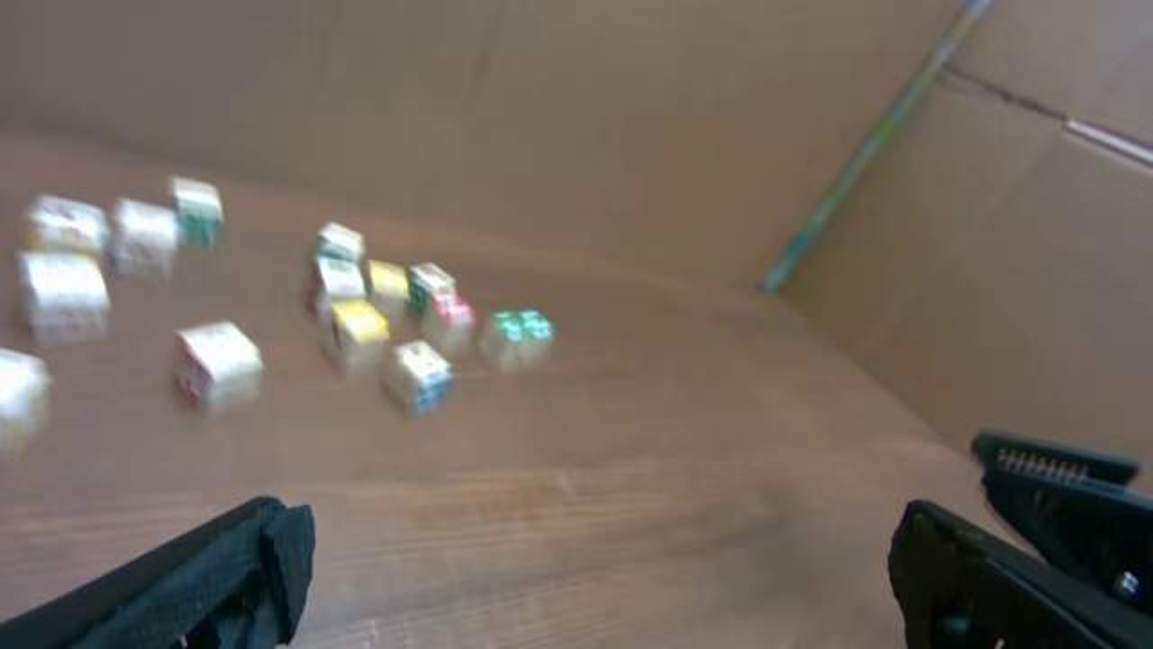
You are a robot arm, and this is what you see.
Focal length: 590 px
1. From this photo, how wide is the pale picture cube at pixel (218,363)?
0.046 m
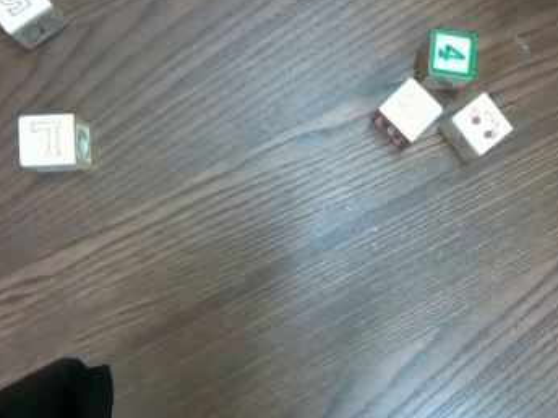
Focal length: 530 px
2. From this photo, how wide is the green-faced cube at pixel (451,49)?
0.036 m
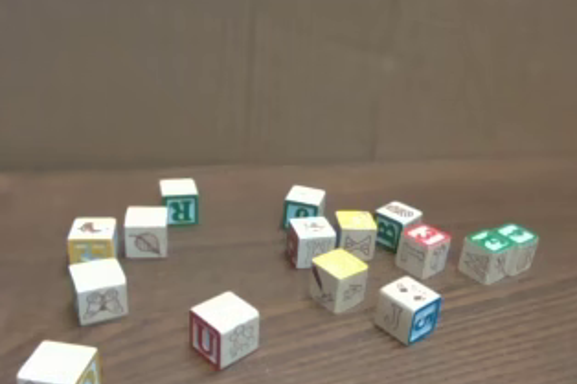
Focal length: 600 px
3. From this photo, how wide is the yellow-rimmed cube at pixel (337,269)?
0.039 m
